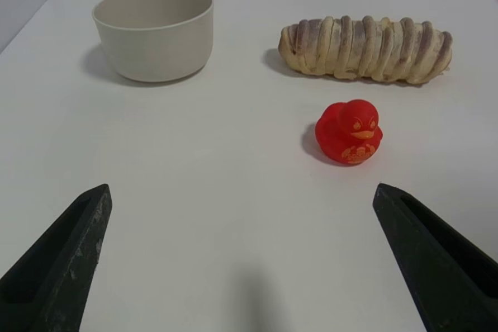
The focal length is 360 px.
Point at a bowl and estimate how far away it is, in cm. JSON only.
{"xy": [155, 31], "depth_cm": 29.4}
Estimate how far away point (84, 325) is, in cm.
18.8
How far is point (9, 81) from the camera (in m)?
0.367
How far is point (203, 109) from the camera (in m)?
0.314
